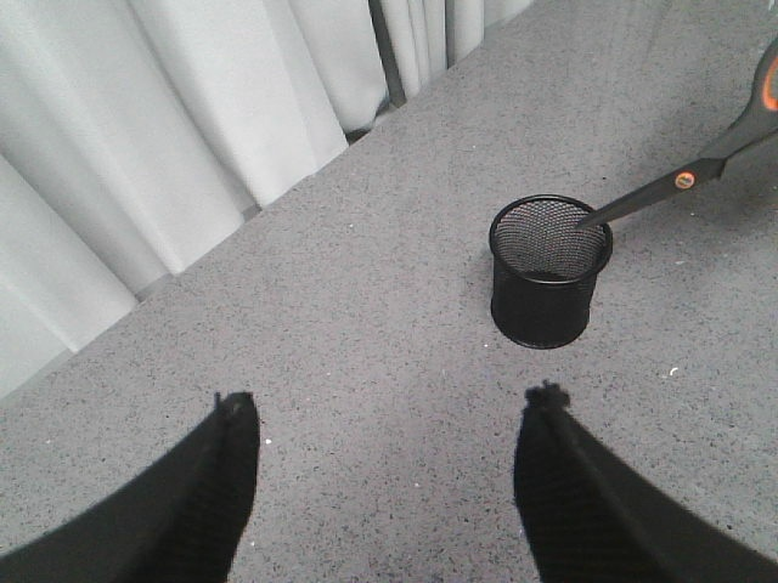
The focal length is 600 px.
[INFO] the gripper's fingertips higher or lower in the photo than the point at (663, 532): higher
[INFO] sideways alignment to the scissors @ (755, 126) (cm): 21.0 right
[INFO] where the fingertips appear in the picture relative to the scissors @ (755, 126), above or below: below
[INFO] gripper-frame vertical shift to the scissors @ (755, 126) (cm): 2.6 up
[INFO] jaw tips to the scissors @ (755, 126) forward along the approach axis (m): 0.248
